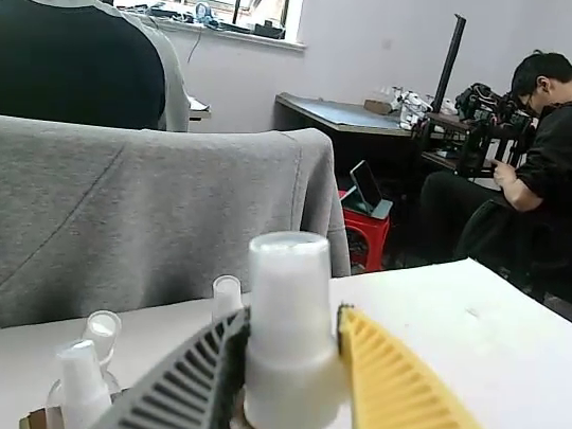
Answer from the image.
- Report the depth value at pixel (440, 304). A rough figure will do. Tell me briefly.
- I'd say 64 cm.
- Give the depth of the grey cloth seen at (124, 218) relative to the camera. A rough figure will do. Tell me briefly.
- Approximately 48 cm.
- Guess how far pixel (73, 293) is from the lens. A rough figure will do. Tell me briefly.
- About 49 cm from the camera.
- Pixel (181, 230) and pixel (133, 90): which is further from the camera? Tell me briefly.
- The more distant is pixel (133, 90).
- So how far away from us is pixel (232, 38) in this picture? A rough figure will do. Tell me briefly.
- The camera is 244 cm from pixel (232, 38).
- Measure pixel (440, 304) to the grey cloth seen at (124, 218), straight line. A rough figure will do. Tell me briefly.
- Just about 42 cm.
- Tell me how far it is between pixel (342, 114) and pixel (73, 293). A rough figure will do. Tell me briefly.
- 192 cm
